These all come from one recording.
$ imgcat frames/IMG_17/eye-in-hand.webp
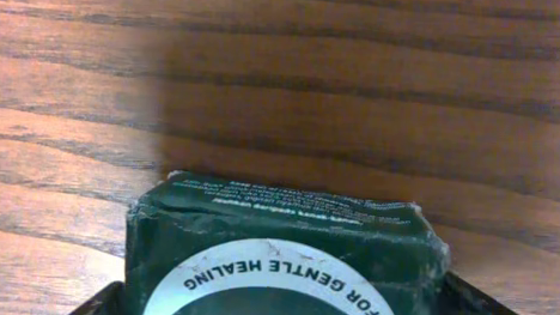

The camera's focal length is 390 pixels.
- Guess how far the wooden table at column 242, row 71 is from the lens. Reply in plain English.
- The wooden table at column 242, row 71 sits about 9.5 centimeters away.
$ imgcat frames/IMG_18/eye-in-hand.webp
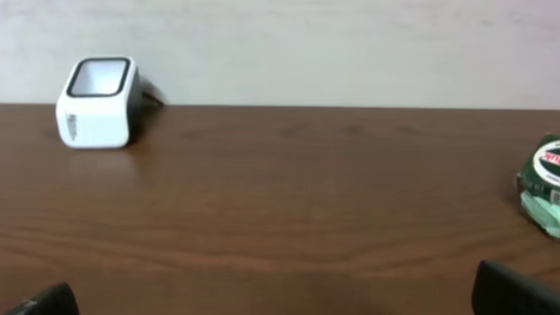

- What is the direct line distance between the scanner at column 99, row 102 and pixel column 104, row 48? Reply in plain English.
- 15.5 centimeters or so.
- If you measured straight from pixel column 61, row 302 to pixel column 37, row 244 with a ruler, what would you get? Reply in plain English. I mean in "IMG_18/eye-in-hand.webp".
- Around 31.4 centimeters, point to point.
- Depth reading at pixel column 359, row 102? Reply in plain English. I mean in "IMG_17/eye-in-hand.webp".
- Maybe 9.5 centimeters.
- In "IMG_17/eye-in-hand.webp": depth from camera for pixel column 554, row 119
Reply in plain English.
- Close to 9.3 centimeters.
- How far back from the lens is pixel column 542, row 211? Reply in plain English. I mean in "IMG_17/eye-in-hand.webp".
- I'd say 9.8 centimeters.
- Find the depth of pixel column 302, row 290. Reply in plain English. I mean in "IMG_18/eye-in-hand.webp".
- Depth: 30.5 centimeters.
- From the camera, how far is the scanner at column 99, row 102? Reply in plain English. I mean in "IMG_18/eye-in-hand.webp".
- About 46.3 centimeters from the camera.
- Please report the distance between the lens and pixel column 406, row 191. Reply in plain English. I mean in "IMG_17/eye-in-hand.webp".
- Its depth is about 9.9 centimeters.
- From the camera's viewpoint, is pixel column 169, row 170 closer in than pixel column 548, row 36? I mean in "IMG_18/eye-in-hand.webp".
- Yes
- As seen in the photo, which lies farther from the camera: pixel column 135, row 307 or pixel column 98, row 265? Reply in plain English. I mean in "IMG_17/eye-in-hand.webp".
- Pixel column 98, row 265 is the farther one.
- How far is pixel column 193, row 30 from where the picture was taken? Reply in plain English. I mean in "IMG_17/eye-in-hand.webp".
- Looks like 9.4 centimeters.
